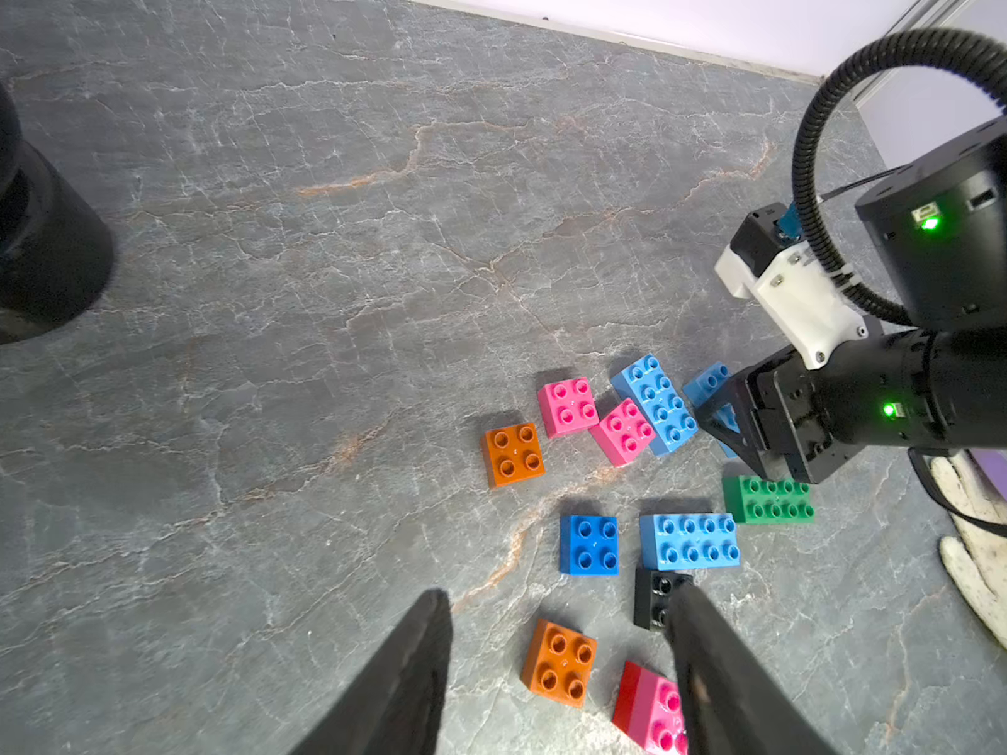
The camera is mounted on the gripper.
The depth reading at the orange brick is 0.232 m.
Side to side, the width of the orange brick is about 0.037 m.
